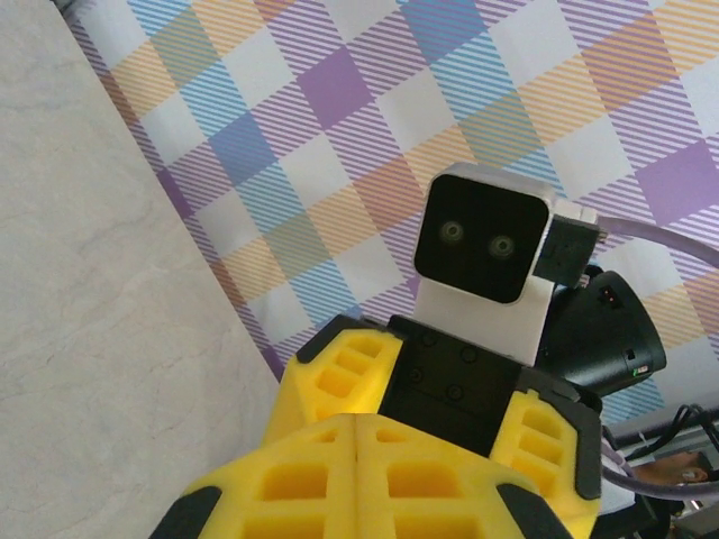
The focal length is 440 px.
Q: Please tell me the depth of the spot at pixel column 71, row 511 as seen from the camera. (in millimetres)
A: 363 mm.
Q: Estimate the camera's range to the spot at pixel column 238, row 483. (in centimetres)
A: 6.4 cm.
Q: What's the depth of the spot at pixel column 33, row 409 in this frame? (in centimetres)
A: 37.1 cm.
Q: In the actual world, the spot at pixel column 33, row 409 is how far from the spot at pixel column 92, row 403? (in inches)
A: 2.1 in.
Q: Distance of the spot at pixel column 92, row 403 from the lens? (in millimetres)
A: 420 mm.
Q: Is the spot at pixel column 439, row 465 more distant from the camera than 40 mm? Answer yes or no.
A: Yes.
